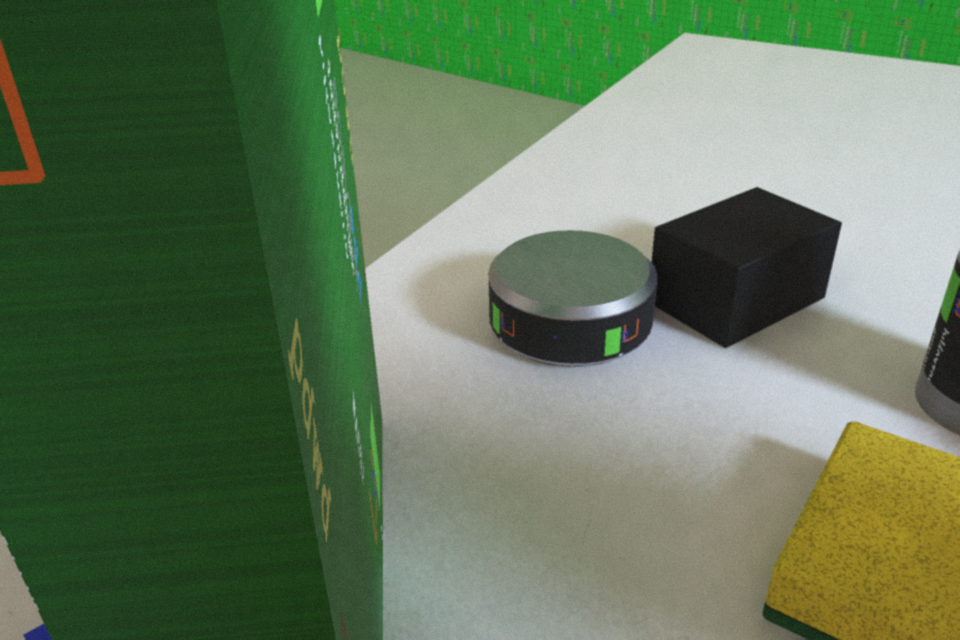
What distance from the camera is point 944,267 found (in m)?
0.491

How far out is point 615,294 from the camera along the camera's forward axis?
0.409 m

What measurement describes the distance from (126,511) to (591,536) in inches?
8.59

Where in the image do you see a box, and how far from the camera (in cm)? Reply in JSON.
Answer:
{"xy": [743, 264], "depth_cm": 40.6}

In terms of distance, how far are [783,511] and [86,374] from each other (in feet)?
0.930

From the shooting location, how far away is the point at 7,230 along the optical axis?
4.51 inches

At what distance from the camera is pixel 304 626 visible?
16.4 centimetres

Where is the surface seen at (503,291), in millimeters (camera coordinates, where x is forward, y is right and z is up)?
(418, 11, 14)

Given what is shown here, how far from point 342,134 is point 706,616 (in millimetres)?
205

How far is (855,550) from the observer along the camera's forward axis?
11.34 inches

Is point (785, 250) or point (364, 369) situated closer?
point (364, 369)

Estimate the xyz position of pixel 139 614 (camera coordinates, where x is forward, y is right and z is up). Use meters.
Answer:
(0.158, -0.063, -0.054)

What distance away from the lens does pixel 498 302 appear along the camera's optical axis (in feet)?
1.385

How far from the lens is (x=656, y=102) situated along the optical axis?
730 millimetres

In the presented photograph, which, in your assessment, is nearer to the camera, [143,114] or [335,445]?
[143,114]

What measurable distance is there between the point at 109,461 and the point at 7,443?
0.015 metres

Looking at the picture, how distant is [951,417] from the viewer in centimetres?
37.2

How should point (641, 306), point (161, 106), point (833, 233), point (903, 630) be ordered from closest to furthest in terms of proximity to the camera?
point (161, 106) < point (903, 630) < point (641, 306) < point (833, 233)
